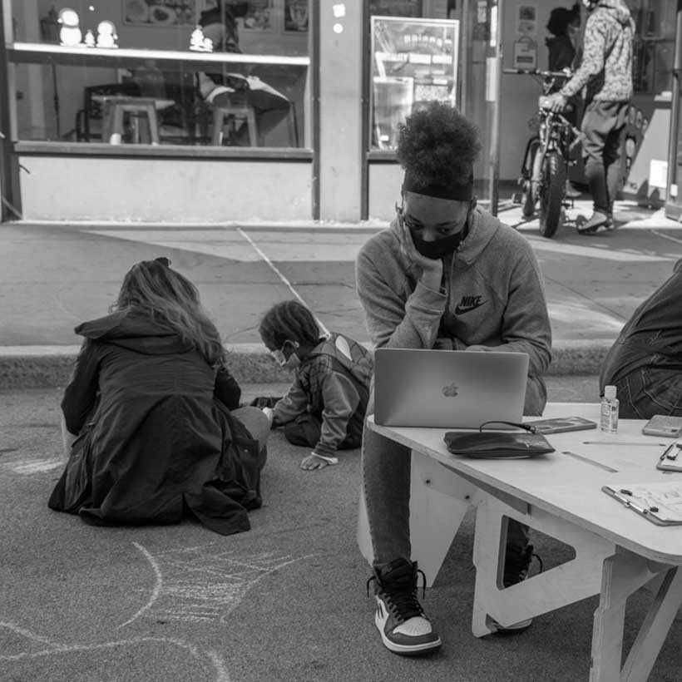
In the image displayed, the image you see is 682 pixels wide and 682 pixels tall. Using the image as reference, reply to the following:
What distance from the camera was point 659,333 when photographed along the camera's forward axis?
3850 mm

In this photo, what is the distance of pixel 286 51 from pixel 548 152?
2672 mm

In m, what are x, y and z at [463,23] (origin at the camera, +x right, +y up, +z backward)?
(1.17, 3.03, -10.43)

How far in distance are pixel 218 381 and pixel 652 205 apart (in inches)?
330

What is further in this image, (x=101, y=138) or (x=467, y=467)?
(x=101, y=138)

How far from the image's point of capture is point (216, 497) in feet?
13.5

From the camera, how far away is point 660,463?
292cm

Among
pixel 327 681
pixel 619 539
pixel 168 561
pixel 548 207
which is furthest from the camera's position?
pixel 548 207

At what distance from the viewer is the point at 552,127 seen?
9.47 meters

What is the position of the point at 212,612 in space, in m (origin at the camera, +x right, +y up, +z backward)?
(-0.40, -0.85, -3.40)

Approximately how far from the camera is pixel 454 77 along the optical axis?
1055 centimetres

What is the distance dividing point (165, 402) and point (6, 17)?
264 inches

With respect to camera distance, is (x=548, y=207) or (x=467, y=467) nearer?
(x=467, y=467)

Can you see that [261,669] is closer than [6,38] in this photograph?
Yes

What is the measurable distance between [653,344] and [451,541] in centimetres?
103

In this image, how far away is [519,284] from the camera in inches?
138

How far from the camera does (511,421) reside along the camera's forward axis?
10.3 ft

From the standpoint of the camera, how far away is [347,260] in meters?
8.66

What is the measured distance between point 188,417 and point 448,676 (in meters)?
1.54

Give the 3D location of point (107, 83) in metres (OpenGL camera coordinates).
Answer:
(-2.15, 2.37, -10.05)

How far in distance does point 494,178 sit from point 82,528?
6515 mm

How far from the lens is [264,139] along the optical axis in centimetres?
1034

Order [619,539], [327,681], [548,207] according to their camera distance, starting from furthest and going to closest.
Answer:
[548,207], [327,681], [619,539]
